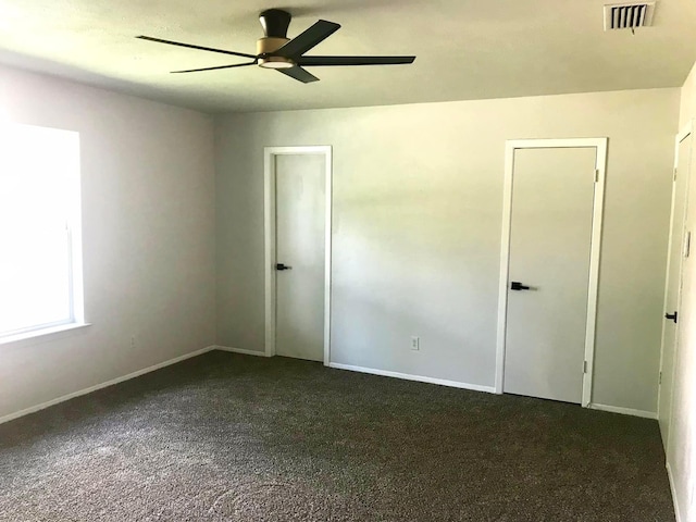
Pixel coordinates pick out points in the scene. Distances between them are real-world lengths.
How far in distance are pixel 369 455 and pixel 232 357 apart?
8.11 ft

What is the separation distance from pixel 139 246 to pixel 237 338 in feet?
4.66

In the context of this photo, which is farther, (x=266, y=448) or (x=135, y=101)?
(x=135, y=101)

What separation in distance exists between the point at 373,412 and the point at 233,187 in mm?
2691

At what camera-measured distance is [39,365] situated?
13.0 feet

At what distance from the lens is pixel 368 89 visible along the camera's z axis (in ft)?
13.3

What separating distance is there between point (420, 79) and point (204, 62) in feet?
4.61

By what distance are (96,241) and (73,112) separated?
99cm

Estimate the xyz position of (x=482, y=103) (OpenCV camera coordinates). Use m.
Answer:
(1.06, -1.24, 4.34)

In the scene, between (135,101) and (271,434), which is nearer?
(271,434)

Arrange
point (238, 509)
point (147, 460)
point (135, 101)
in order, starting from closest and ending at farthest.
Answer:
point (238, 509)
point (147, 460)
point (135, 101)

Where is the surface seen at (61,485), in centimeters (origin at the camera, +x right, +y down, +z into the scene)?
(-151, 119, 291)

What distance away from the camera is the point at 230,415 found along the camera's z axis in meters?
3.92

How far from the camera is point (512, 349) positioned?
4.42 meters

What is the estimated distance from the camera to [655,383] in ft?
13.0

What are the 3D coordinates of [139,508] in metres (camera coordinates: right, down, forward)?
(-1.02, 1.21, 2.71)

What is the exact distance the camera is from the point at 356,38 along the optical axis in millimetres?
2795

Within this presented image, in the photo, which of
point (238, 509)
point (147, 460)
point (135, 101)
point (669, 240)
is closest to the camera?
point (238, 509)

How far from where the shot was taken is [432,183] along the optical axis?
4586 millimetres

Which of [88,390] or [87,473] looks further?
[88,390]

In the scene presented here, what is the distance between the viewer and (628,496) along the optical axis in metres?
2.90

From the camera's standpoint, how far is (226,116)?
17.8 ft

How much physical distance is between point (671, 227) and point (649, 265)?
303 mm
